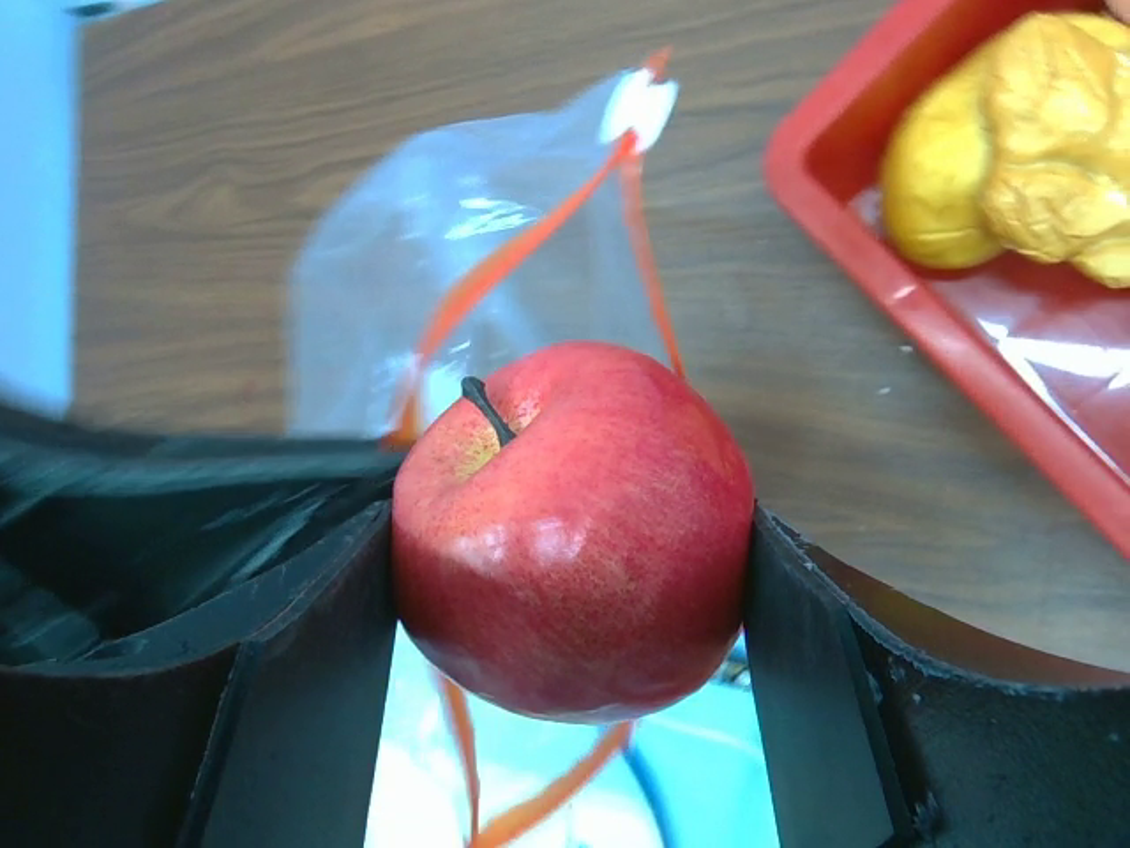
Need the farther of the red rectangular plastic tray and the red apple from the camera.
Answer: the red rectangular plastic tray
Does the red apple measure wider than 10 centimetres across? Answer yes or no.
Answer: no
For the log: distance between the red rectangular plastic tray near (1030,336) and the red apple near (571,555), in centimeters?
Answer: approximately 24.7 centimetres
